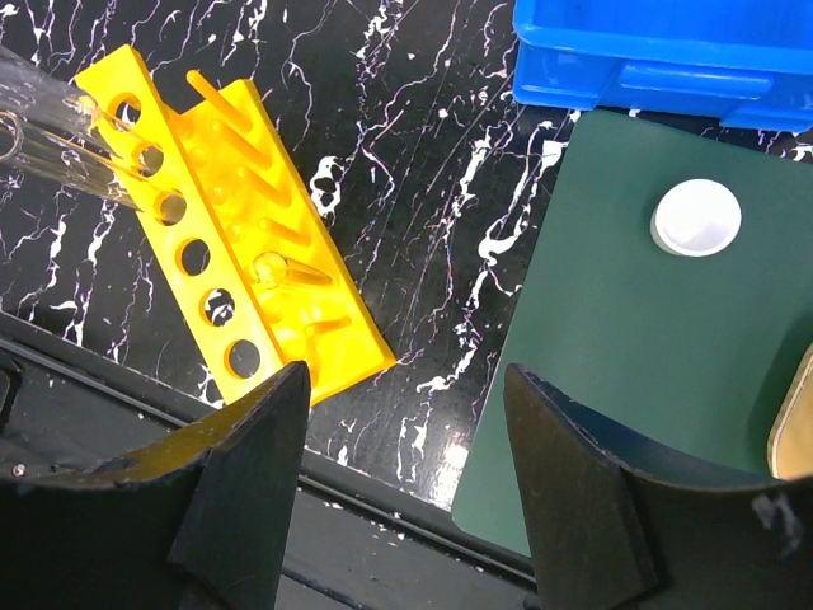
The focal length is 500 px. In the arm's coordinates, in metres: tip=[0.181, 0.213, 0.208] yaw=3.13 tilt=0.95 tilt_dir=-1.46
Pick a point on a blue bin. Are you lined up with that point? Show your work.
Blue bin: pixel (729, 60)
Where the gripper would land if lowered straight down: (458, 359)
Gap right in the picture ≈ 0.144 m
Gap up in the picture ≈ 0.150 m
Picture right, in the arm's axes = (cos(yaw), sin(yaw)) = (cos(3.13), sin(3.13)) = (-1.000, 0.012)
Picture up, in the arm's axes = (-sin(yaw), cos(yaw)) = (-0.012, -1.000)
Move = gap right × picture right + gap up × picture up = 0.144 × (-1.000, 0.012) + 0.150 × (-0.012, -1.000) = (-0.146, -0.148) m
Goal = tip + move = (0.181, 0.213) + (-0.146, -0.148) = (0.035, 0.065) m
Distance to move = √((-0.146)² + (-0.148)²) = 0.208 m
Lined up (within 0.02 m)? 0.208 ≥ 0.02, so no
